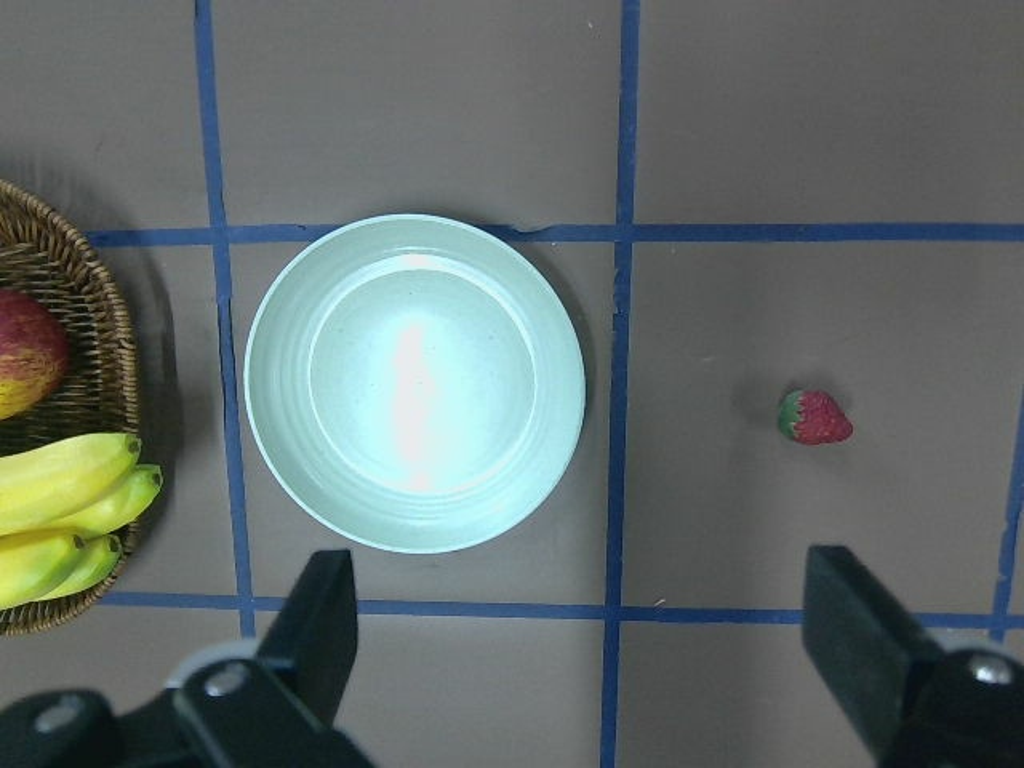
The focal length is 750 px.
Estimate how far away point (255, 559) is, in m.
0.478
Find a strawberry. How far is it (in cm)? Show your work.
Pixel: (812, 420)
Endpoints: (780, 417), (845, 417)
Size in pixels = 845 − 780 = 65 px
Actual size ≈ 3.5 cm
Depth = focal length × actual size ÷ size in pixels = 750 × 3.5 ÷ 65 = 40.4 cm
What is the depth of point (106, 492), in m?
0.397
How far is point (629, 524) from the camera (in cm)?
45.8
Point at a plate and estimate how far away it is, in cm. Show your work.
Pixel: (418, 388)
Endpoints: (259, 306), (568, 461)
Size in pixels = √((568 − 259)² + (461 − 306)²) = 346 px
Actual size ≈ 19.6 cm
Depth = focal length × actual size ÷ size in pixels = 750 × 19.6 ÷ 346 = 42.5 cm
